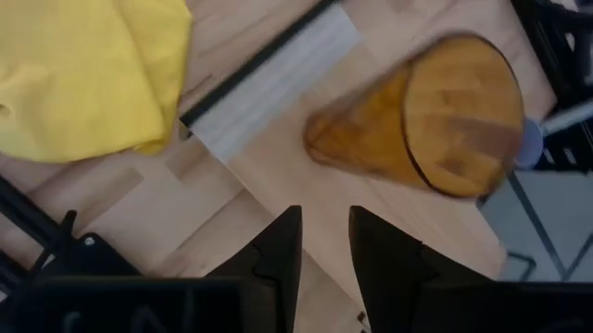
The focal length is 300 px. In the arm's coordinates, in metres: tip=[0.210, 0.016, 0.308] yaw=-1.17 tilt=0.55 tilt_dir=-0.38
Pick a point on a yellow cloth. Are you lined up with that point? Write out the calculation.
Yellow cloth: at (94, 52)
Where the gripper would land: (213, 190)
Gap right in the picture ≈ -0.140 m
Gap up in the picture ≈ 0.165 m
Picture right, in the arm's axes = (cos(yaw), sin(yaw)) = (cos(-1.17), sin(-1.17)) = (0.390, -0.921)
Picture up, in the arm's axes = (-sin(yaw), cos(yaw)) = (0.921, 0.390)
Move = gap right × picture right + gap up × picture up = -0.140 × (0.390, -0.921) + 0.165 × (0.921, 0.390) = (0.097, 0.193) m
Goal = tip + move = (0.210, 0.016) + (0.097, 0.193) = (0.307, 0.209) m
Distance to move = √(0.097² + 0.193²) = 0.216 m
Lined up (within 0.02 m)? 0.216 ≥ 0.02, so no
